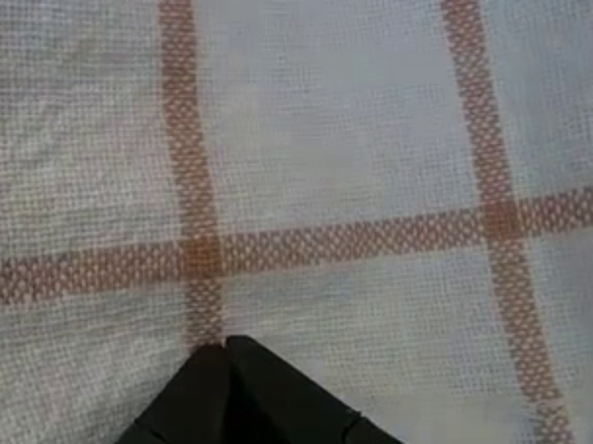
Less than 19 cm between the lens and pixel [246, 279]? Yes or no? Yes.
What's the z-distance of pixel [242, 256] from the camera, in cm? 11.3 cm.
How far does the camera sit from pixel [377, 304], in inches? 4.8 in.
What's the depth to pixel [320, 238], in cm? 12.0 cm.
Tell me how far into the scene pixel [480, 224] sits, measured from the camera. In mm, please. 135 mm.
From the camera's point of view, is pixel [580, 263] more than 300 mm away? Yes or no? No.
